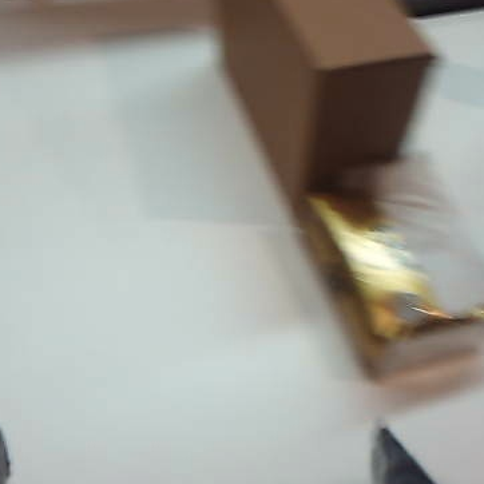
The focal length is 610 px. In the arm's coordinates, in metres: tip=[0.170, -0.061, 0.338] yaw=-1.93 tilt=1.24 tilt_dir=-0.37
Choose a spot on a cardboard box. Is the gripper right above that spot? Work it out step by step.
Cardboard box: pixel (325, 59)
Spot straight below the gripper: below the image
Gap right in the image ≈ 0.064 m
Gap up in the image ≈ 0.308 m
Image right, in the arm's axes = (cos(yaw), sin(yaw)) = (cos(-1.93), sin(-1.93)) = (-0.352, -0.936)
Image up, in the arm's axes = (-sin(yaw), cos(yaw)) = (0.936, -0.352)
Move = gap right * image right + gap up * image up = 0.064 * (-0.352, -0.936) + 0.308 * (0.936, -0.352) = (0.266, -0.168) m
New position = tip + move = (0.170, -0.061) + (0.266, -0.168) = (0.436, -0.229) m
Distance to move = sqrt(0.266^2 + (-0.168)^2) = 0.315 m
Lined up (within 0.02 m)? 0.315 >= 0.02, so no
